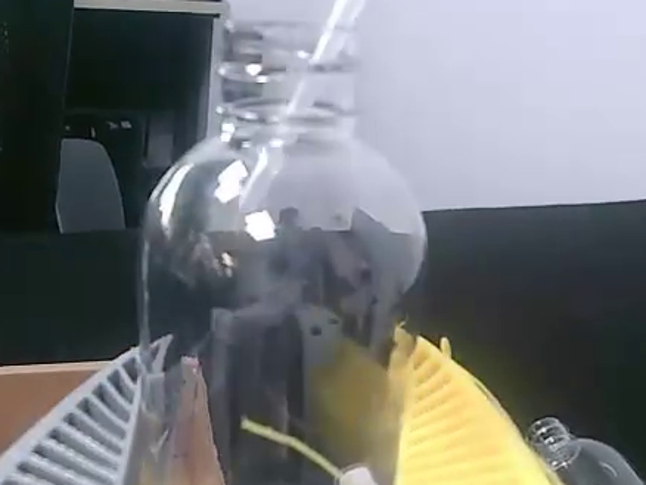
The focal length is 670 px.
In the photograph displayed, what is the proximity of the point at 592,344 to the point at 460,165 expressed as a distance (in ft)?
1.964

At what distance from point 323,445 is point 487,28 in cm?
92.2

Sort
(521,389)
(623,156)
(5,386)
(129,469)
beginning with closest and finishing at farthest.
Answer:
(129,469)
(5,386)
(521,389)
(623,156)

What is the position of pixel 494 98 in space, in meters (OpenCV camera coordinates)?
(0.234, -0.198, 0.942)

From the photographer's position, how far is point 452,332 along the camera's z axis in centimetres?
43.5

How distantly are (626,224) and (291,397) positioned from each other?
1.969 ft

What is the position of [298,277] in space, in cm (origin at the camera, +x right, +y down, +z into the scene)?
(-0.3, 0.5, 9.2)

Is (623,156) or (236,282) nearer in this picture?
(236,282)

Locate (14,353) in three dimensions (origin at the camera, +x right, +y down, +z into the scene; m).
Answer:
(-0.168, 0.060, 0.355)

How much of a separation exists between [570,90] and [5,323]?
27.91 inches

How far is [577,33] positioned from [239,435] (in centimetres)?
83.7

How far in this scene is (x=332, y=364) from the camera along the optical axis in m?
0.096

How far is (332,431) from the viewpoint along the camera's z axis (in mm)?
98

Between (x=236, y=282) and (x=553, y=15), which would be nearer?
(x=236, y=282)

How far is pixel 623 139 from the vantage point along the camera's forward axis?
2.601 feet

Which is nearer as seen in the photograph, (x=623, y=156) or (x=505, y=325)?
(x=505, y=325)

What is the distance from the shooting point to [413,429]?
101 millimetres

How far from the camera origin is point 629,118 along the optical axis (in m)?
0.785

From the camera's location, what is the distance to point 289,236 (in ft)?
0.299

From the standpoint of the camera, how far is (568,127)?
2.786 feet

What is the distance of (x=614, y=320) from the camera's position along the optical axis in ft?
1.569

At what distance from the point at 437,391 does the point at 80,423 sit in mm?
54

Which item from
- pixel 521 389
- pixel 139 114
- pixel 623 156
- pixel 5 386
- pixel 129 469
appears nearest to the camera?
pixel 129 469
